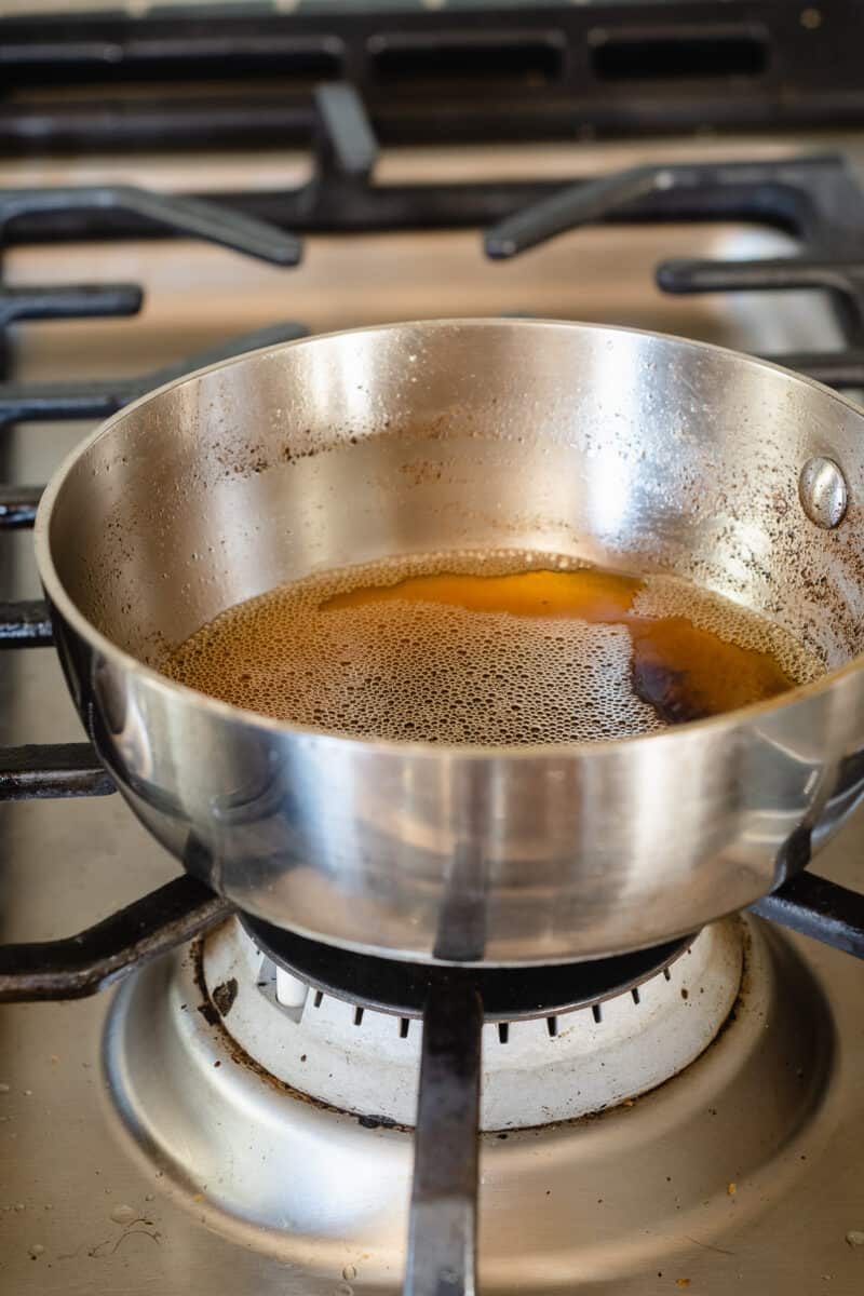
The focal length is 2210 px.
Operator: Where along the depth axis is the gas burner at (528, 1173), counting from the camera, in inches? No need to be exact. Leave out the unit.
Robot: 16
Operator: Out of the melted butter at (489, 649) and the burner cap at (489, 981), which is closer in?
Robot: burner cap
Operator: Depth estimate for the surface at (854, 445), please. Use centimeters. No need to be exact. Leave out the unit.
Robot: 47
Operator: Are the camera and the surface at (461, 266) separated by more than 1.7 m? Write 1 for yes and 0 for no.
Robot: 0
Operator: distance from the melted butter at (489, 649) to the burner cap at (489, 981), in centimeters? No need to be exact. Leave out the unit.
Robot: 12
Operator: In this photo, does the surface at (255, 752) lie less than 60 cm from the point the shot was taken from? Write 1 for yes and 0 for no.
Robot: 1
